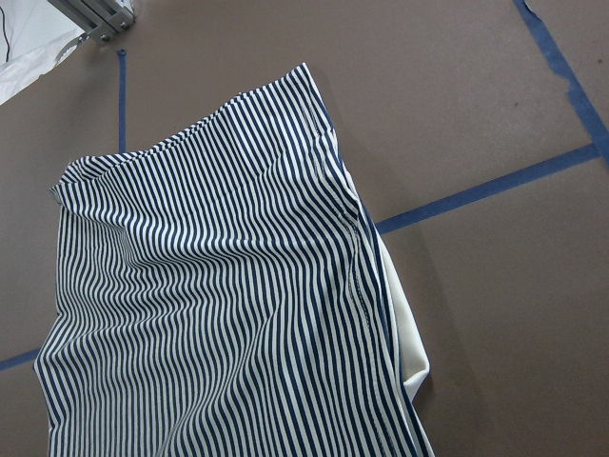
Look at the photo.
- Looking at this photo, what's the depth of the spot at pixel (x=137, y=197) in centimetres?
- About 43.0cm
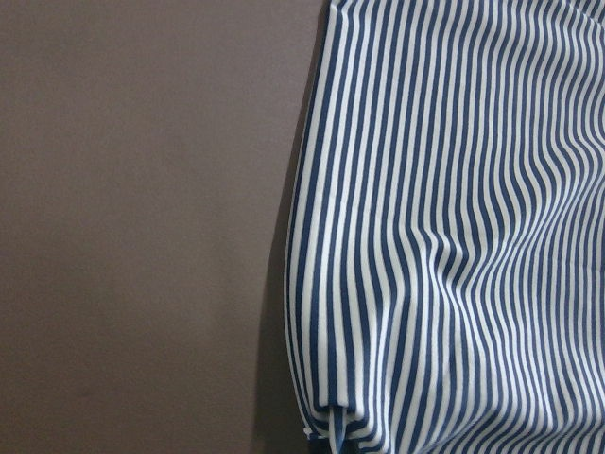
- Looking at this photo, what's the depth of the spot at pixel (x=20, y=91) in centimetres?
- About 15.9cm
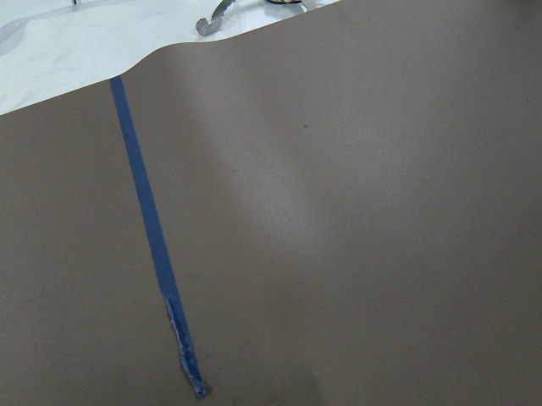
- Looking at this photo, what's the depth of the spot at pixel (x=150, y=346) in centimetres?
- About 21.9cm
